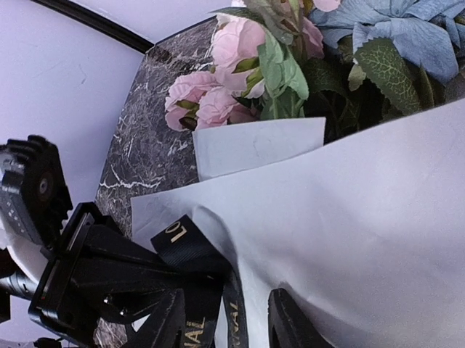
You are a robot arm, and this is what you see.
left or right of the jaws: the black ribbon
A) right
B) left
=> B
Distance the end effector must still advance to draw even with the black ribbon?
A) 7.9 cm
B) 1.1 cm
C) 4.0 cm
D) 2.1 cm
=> C
